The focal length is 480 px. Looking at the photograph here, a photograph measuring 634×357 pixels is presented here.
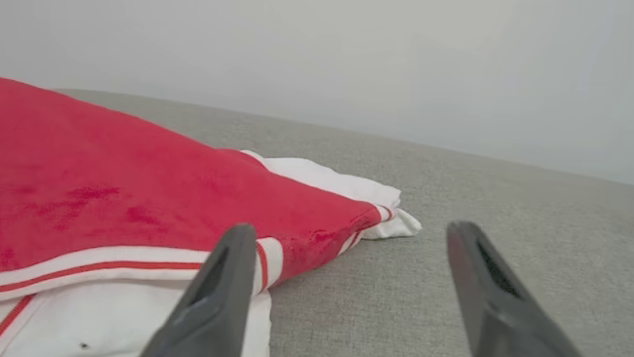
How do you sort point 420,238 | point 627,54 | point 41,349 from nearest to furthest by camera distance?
point 41,349
point 420,238
point 627,54

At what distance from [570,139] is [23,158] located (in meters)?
0.586

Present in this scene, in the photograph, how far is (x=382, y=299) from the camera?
0.267m

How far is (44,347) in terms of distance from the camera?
209mm

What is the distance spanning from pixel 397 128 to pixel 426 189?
0.818ft

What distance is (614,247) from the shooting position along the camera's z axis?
33.2 centimetres

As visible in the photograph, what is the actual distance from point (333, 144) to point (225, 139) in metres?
0.089

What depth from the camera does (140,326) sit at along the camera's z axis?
0.219 meters

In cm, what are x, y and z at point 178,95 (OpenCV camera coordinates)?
(-16.9, -10.2, 60.1)

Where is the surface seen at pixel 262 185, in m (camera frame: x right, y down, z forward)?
(-0.028, 0.004, 0.252)

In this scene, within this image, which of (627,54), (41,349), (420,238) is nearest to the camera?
(41,349)

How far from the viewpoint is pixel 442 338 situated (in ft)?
0.819

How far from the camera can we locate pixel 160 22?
1.821 ft

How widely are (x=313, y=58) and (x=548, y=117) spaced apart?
0.300 metres

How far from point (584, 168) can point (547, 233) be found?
338 mm

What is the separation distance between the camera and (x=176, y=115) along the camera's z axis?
43.1cm

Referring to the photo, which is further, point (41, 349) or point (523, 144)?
point (523, 144)

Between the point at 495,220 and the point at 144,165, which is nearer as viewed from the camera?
the point at 144,165

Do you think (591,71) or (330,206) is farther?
(591,71)

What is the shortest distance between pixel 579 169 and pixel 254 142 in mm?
455

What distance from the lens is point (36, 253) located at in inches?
8.60

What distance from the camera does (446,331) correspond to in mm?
254

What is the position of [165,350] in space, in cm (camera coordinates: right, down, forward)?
(-2.3, 2.6, 7.6)
